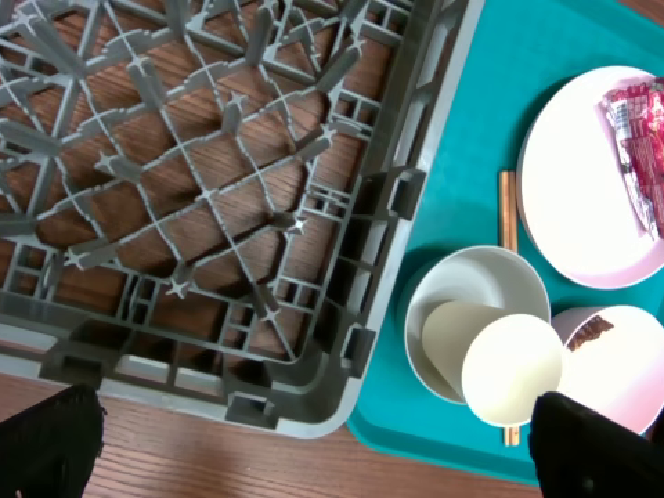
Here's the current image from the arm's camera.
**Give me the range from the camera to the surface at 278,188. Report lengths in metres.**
0.331

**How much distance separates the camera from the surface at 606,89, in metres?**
0.380

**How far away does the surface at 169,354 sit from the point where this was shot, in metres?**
0.289

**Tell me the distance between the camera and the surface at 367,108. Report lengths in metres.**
0.338

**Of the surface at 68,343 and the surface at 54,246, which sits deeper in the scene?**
surface at 54,246

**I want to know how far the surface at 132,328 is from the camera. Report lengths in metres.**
0.300

